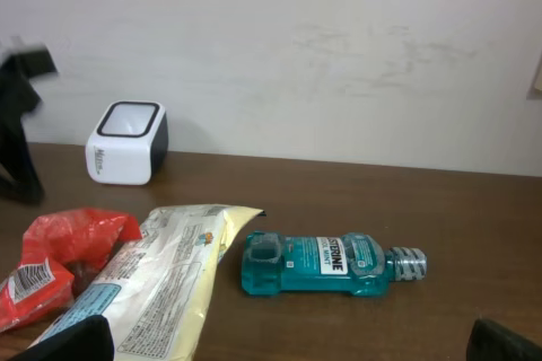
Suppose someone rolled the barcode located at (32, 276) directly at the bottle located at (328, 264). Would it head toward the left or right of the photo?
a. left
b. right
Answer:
b
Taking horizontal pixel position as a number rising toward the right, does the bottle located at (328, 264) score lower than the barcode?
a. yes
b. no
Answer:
b
